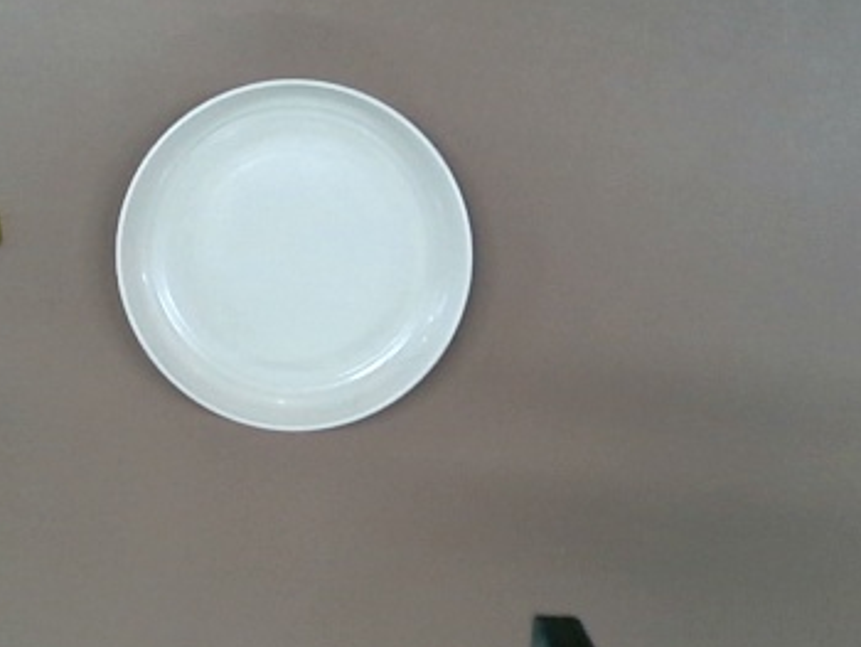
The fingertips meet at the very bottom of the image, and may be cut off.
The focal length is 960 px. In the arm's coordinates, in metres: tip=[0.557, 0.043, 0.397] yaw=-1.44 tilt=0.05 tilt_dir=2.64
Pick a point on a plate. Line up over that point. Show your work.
Plate: pixel (296, 237)
Going straight down, the gripper lands at: (314, 287)
Error right in the picture ~ -0.009 m
Error up in the picture ~ 0.029 m
Picture right, in the arm's axes = (cos(yaw), sin(yaw)) = (cos(-1.44), sin(-1.44)) = (0.130, -0.991)
Picture up, in the arm's axes = (-sin(yaw), cos(yaw)) = (0.991, 0.130)
Move = error right * picture right + error up * picture up = -0.009 * (0.130, -0.991) + 0.029 * (0.991, 0.130) = (0.028, 0.013) m
Target = tip + move = (0.557, 0.043) + (0.028, 0.013) = (0.585, 0.056) m
Length of the move = sqrt(0.028**2 + 0.013**2) = 0.031 m
Lined up before the move (within 0.02 m)? 0.031 >= 0.02, so no
